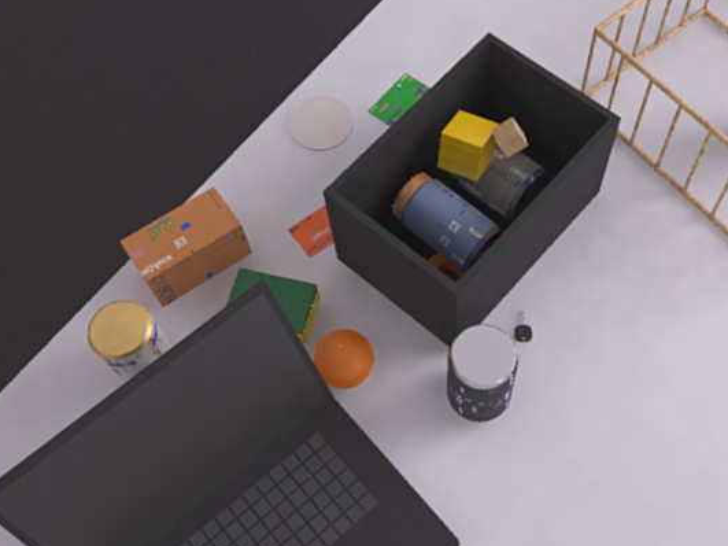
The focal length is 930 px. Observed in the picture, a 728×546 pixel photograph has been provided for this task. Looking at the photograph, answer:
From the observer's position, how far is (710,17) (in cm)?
134.1

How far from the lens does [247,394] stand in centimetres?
104.0

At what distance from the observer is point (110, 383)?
3.834 ft

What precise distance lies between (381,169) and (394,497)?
1.271 feet

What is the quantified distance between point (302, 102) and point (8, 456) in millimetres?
601

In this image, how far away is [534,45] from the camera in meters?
1.350

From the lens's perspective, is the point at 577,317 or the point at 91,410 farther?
the point at 577,317

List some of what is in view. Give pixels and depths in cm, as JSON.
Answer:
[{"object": "jar", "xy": [444, 221], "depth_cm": 113.0}]

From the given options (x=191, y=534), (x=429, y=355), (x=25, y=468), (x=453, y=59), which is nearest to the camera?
(x=25, y=468)

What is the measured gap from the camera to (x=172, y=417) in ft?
3.256

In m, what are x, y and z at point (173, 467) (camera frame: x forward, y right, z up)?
(1.027, -0.207, -0.211)

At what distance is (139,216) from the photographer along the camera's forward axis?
2.115 meters

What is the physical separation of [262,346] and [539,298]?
37.0cm

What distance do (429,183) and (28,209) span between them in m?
1.295

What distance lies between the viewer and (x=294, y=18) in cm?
233.4

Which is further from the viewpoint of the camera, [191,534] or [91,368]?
[91,368]

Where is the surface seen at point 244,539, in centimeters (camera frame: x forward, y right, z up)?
(105.9, -13.4, -30.0)

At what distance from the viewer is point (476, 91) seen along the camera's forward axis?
47.69 inches
